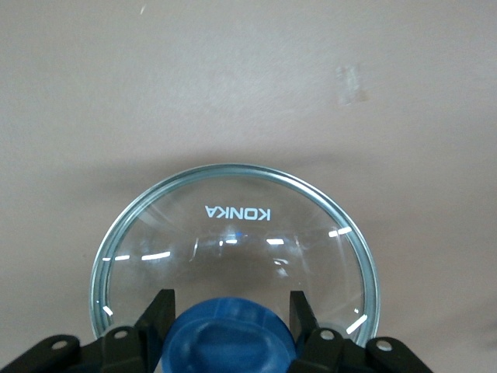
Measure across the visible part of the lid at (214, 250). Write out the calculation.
Real size ~ 16.9 cm
Endpoints: (99, 247), (371, 256)
Size in pixels = sqrt((371 - 99)**2 + (256 - 247)**2) = 272 px
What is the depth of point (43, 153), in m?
0.224
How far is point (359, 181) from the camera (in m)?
0.250
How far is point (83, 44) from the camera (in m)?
0.212
